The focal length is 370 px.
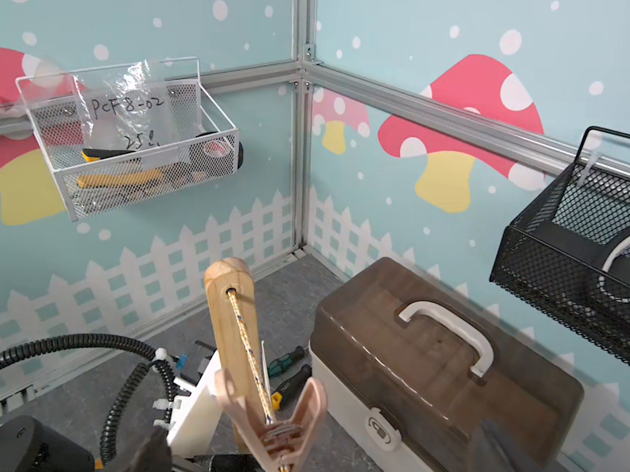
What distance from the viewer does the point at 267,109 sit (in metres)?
0.78

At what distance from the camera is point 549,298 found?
37.3 centimetres

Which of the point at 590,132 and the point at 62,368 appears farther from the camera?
the point at 62,368

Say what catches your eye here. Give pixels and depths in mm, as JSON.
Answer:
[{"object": "peg", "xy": [284, 452], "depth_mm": 170}, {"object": "brown-lidded toolbox", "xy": [422, 358], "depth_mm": 462}]

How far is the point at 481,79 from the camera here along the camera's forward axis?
535 millimetres

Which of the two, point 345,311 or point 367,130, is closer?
point 345,311

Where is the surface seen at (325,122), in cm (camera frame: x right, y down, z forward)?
(2.2, -23.0, 81.1)

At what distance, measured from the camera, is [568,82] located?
0.46 meters

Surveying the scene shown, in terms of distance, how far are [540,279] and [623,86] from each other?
0.770ft

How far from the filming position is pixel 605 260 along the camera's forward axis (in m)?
0.36

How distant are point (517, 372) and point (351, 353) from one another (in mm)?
206

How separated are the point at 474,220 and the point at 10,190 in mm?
717

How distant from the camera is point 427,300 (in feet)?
1.76

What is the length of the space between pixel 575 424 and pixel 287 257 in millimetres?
675

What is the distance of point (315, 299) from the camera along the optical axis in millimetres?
832

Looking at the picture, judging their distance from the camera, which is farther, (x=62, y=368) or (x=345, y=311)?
(x=62, y=368)

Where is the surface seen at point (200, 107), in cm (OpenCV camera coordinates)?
(-18.7, -19.7, 60.8)

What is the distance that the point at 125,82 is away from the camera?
1.722 feet
